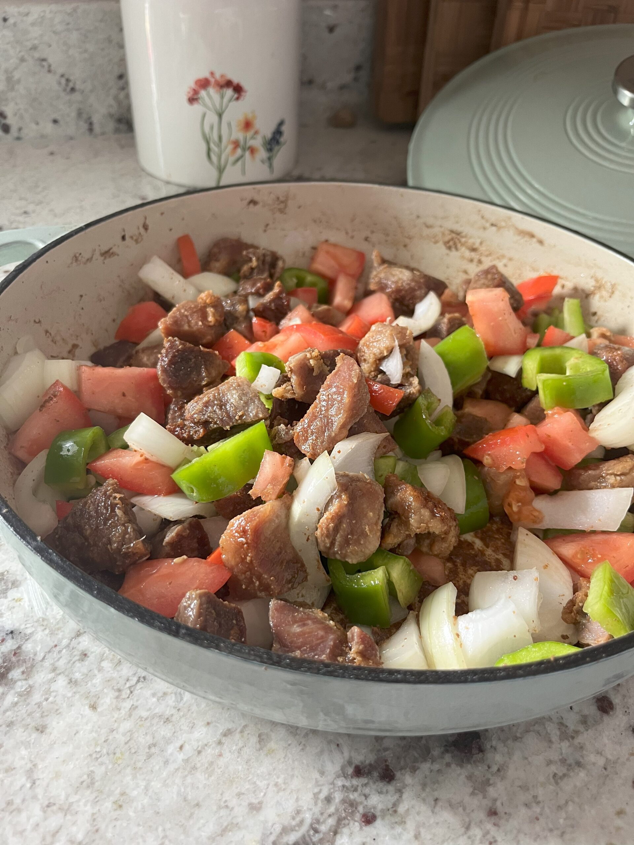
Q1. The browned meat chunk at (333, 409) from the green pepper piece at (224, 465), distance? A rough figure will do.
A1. Straight line: 5 cm.

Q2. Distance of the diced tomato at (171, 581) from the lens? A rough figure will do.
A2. It's about 40 cm away.

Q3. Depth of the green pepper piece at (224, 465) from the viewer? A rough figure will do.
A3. I'd estimate 42 cm.

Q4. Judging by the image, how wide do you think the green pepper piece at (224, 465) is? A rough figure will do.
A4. Around 2 cm across.

